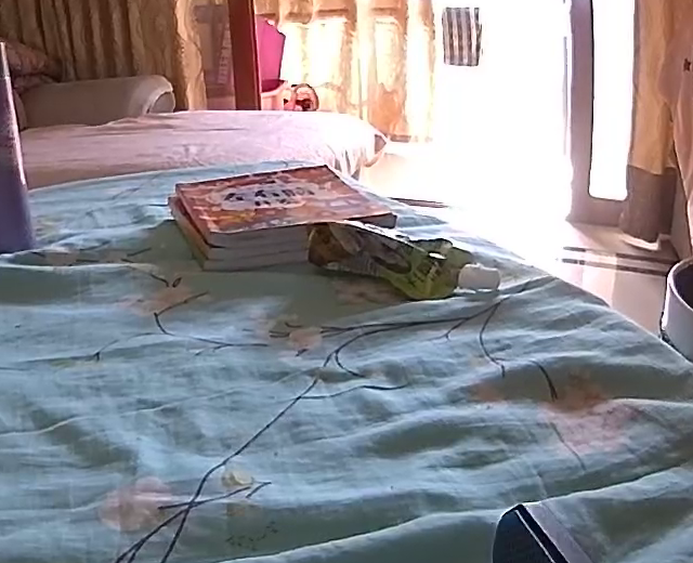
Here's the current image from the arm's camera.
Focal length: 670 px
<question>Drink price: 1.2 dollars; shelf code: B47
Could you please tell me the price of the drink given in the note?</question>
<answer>The drink's price is 1.2 dollars.</answer>
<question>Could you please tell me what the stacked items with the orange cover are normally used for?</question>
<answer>Reading</answer>
<question>Depth check: which is nearer the camera, the pouch at [392, 260] or the spot at pixel [114, 73]? Use a full sentence.</question>
<answer>Depth-wise, of the pouch at [392, 260] and the spot at pixel [114, 73], the nearer is the pouch at [392, 260].</answer>
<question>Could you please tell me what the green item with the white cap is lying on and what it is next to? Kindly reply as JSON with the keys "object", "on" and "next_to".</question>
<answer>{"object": "green item with a white cap", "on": "floral cloth", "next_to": "stack of books"}</answer>
<question>Is the camera closer to the spot at pixel [545, 468] than to the spot at pixel [107, 67]? Yes or no?</question>
<answer>Yes.</answer>
<question>Say the depth of the blue floral desk at [246, 453]. Use a full sentence.</question>
<answer>In camera coordinates, the blue floral desk at [246, 453] has a depth of 1.0 ft.</answer>
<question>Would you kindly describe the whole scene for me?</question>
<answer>This is an indoor room with a floral-patterned cloth covering a wide surface in the foreground, where a stack of books and a crumpled green item with a white cap are lying. Behind it are a pale covered surface and patterned curtains. Bright light pours in through an opening on the right.</answer>
